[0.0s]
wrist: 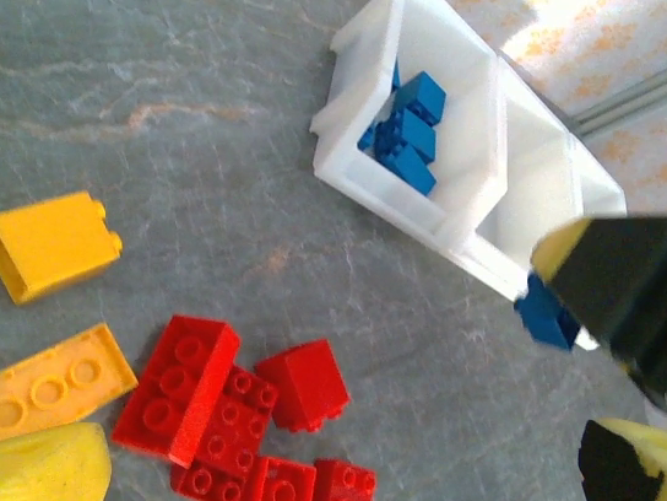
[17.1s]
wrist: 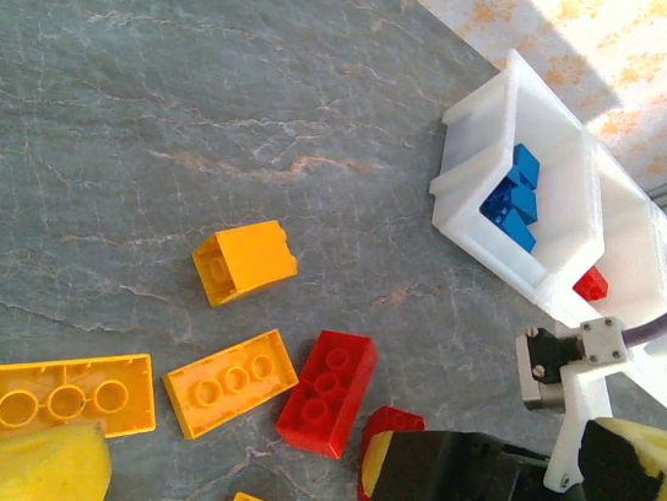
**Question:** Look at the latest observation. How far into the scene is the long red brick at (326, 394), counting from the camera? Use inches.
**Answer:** Around 9.9 inches

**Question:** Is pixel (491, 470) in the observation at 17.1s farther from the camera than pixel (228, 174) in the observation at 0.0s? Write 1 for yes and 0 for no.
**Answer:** 0

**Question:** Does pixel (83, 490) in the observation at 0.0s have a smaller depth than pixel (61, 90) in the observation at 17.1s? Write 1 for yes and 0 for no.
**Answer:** 1

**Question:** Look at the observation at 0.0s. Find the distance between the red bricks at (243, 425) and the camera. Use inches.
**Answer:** Around 9.2 inches

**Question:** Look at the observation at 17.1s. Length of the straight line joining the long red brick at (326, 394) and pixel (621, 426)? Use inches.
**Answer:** Around 7.2 inches

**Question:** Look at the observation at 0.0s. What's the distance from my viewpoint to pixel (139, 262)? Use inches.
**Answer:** Around 9.7 inches

